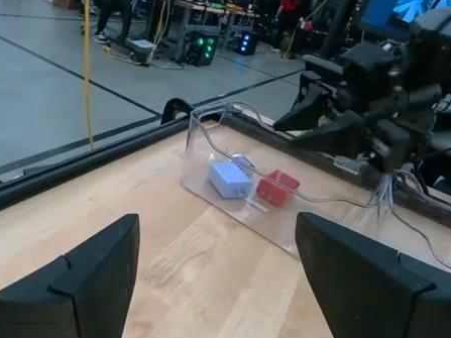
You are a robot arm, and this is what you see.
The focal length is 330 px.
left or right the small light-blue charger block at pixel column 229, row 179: right
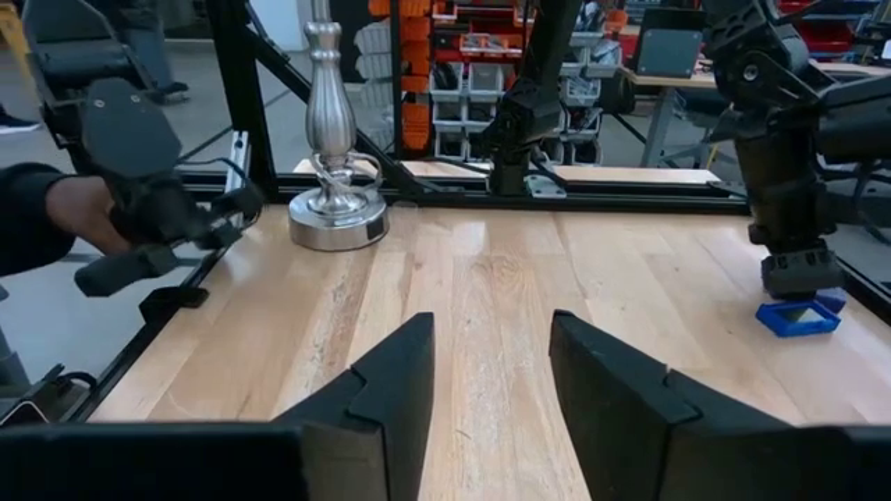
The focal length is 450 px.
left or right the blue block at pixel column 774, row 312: right
